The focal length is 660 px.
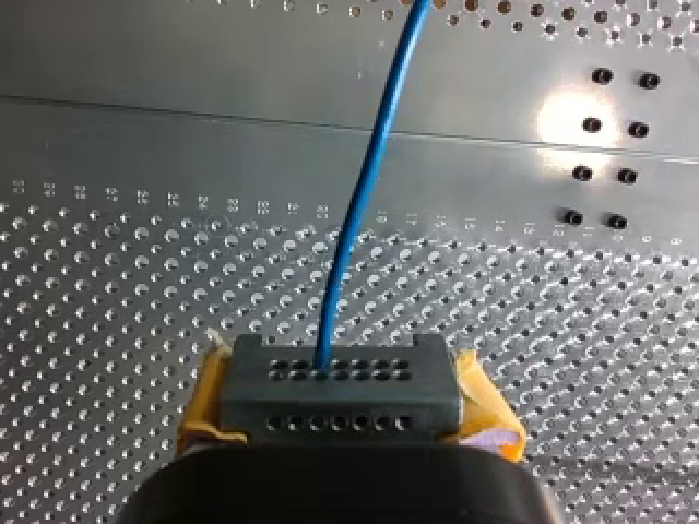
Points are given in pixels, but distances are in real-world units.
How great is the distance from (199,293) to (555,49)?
28.0 cm

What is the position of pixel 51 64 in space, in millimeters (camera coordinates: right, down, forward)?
(-185, -123, 408)

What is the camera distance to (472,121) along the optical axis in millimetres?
427

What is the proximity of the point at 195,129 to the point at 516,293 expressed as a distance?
0.801 ft

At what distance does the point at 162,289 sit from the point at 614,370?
1.071 feet

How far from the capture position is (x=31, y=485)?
0.490 m

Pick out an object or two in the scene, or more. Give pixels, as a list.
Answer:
- cable [365, 184]

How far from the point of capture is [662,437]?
19.53 inches

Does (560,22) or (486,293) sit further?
(486,293)

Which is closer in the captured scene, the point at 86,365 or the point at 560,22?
the point at 560,22

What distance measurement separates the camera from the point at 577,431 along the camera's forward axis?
1.616 ft

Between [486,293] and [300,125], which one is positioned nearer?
[300,125]

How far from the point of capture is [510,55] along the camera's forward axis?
0.417 meters

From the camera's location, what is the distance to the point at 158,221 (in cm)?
43.9

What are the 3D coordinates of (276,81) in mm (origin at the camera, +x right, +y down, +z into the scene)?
(-46, -113, 416)

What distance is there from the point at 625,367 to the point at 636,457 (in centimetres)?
7.6

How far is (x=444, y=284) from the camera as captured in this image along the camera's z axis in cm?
45.7

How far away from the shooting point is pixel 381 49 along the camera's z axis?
41.3 centimetres
